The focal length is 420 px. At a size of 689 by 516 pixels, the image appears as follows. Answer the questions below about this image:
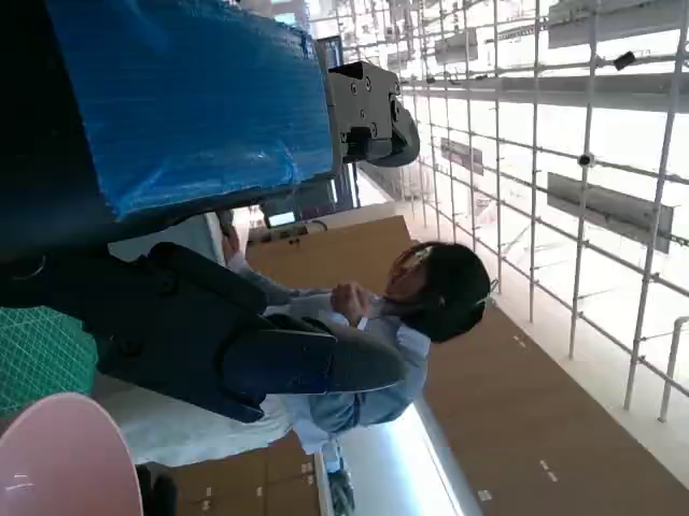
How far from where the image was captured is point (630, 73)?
7.948 ft

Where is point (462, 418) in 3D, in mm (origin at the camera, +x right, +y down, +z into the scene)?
(695, 922, 2451)

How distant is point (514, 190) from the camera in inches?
149.72

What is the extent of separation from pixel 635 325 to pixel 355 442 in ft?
6.48

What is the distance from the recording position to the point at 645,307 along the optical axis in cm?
263.9

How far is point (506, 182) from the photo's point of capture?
152.99 inches

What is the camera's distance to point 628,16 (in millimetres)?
2320

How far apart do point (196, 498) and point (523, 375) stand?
2067 mm

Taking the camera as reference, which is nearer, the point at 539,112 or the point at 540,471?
the point at 540,471

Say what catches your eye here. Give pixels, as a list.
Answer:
- seated person [398, 312]

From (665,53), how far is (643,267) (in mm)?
1230

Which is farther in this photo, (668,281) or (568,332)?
(568,332)

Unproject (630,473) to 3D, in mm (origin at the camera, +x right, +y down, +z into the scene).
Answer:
(1395, 1035, 2031)

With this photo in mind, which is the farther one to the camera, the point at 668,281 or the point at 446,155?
the point at 446,155

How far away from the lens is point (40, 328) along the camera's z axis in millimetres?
430

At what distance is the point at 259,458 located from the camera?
2.41 metres

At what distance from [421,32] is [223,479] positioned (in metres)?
4.52

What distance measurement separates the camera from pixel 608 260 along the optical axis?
114.70 inches
